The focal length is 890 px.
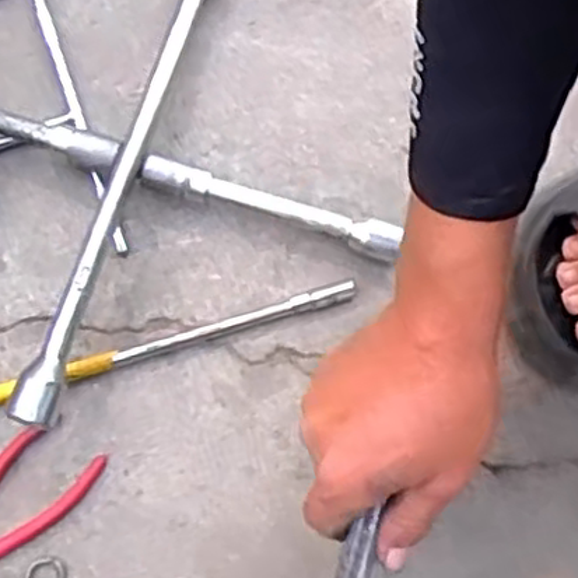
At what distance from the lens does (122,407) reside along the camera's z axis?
54.0cm

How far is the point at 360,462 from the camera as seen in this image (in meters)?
0.402

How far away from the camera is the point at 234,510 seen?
0.535m

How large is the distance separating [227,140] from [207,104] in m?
0.028

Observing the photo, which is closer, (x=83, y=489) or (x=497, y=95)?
(x=497, y=95)

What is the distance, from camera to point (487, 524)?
0.540 meters

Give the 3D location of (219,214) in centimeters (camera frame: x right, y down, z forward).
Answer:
(-4.4, -4.6, 55.5)

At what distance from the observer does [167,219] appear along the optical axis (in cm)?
56.4

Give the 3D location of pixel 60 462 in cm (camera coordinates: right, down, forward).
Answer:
(-13.7, 10.4, 53.4)

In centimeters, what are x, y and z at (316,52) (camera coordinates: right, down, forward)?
(1.9, -15.8, 59.0)

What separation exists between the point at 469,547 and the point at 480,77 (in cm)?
29.9

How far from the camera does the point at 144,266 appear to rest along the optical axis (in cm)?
55.5

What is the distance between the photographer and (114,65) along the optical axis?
58.3 centimetres

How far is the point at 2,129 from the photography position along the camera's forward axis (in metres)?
0.542

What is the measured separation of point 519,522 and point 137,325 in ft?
0.838

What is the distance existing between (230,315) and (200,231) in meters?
0.058

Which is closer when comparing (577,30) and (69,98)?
(577,30)

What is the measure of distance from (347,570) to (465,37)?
257mm

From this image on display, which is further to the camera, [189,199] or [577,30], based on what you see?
[189,199]

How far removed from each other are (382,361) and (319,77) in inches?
9.97

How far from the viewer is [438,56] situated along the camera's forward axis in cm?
35.8
